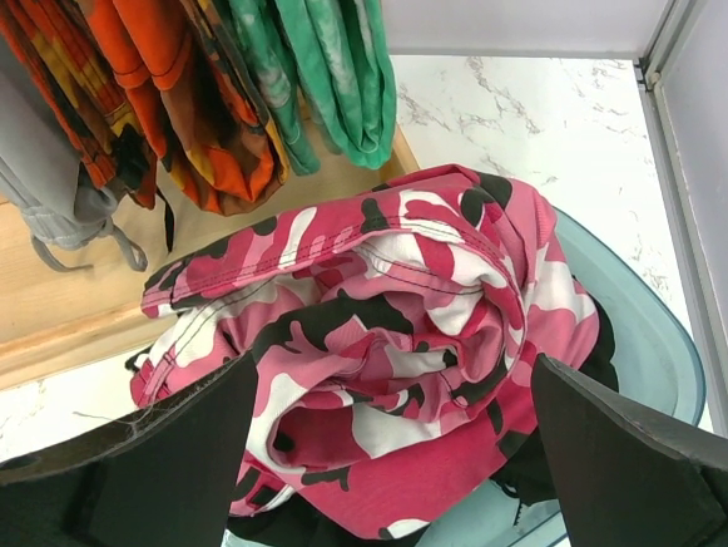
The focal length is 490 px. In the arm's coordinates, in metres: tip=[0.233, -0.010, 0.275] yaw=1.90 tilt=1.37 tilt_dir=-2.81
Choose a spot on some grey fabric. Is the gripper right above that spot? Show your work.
Grey fabric: pixel (65, 212)
Spot straight below the gripper: (404, 465)
Offset right in the image: about -0.215 m
Offset up in the image: about 0.150 m
Image right, in the arm's axes = (cos(yaw), sin(yaw)) = (cos(1.90), sin(1.90)) = (-0.323, 0.946)
Image up, in the arm's axes = (-sin(yaw), cos(yaw)) = (-0.946, -0.323)
Move = offset right * image right + offset up * image up = -0.215 * (-0.323, 0.946) + 0.150 * (-0.946, -0.323) = (-0.072, -0.252) m
Target = tip + move = (0.233, -0.010) + (-0.072, -0.252) = (0.161, -0.262) m
Distance to move = sqrt((-0.072)^2 + (-0.252)^2) = 0.262 m
Lined up (within 0.02 m)? 0.262 >= 0.02, so no
